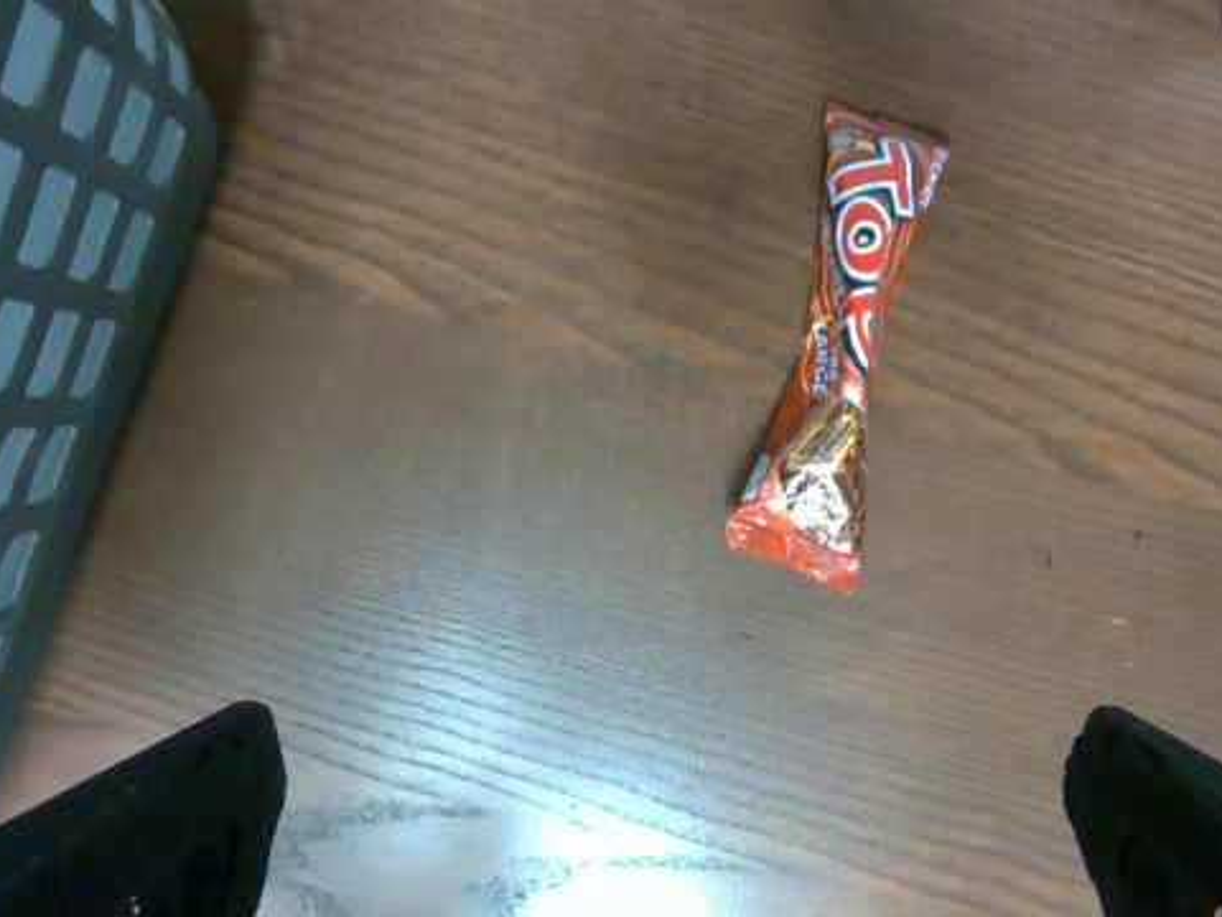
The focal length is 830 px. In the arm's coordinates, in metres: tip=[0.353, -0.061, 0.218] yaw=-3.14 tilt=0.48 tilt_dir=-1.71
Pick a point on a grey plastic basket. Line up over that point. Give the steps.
Grey plastic basket: at (34, 149)
Going straight down, the gripper lands at: (626, 555)
Gap right in the picture ≈ -0.151 m
Gap up in the picture ≈ 0.111 m
Picture right, in the arm's axes = (cos(yaw), sin(yaw)) = (cos(-3.14), sin(-3.14)) = (-1.000, -0.002)
Picture up, in the arm's axes = (-sin(yaw), cos(yaw)) = (0.002, -1.000)
Move = gap right × picture right + gap up × picture up = -0.151 × (-1.000, -0.002) + 0.111 × (0.002, -1.000) = (0.151, -0.111) m
Goal = tip + move = (0.353, -0.061) + (0.151, -0.111) = (0.504, -0.172) m
Length of the move = √(0.151² + (-0.111)²) = 0.187 m
Lined up before moving (within 0.02 m)? 0.187 ≥ 0.02, so no
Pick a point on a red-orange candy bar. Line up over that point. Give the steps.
Red-orange candy bar: at (798, 518)
Going straight down, the gripper lands at: (626, 555)
Gap right in the picture ≈ 0.062 m
Gap up in the picture ≈ 0.017 m
Picture right, in the arm's axes = (cos(yaw), sin(yaw)) = (cos(-3.14), sin(-3.14)) = (-1.000, -0.002)
Picture up, in the arm's axes = (-sin(yaw), cos(yaw)) = (0.002, -1.000)
Move = gap right × picture right + gap up × picture up = 0.062 × (-1.000, -0.002) + 0.017 × (0.002, -1.000) = (-0.062, -0.017) m
Goal = tip + move = (0.353, -0.061) + (-0.062, -0.017) = (0.291, -0.078) m
Length of the move = √((-0.062)² + (-0.017)²) = 0.064 m
Lined up before moving (within 0.02 m)? 0.064 ≥ 0.02, so no
